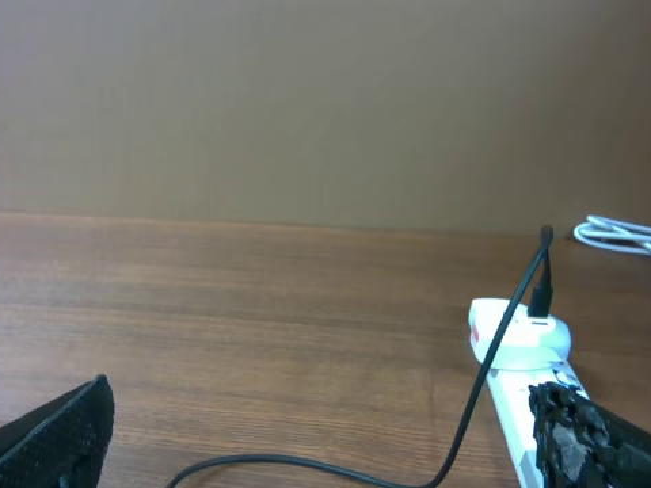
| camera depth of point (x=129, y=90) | 58 cm. |
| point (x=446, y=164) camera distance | 60 cm. |
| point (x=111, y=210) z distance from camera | 66 cm. |
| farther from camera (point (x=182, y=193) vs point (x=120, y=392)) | Point (x=182, y=193). |
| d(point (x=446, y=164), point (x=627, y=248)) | 27 cm. |
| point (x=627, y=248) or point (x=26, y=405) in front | Point (x=26, y=405). |
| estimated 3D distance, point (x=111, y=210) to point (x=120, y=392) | 39 cm. |
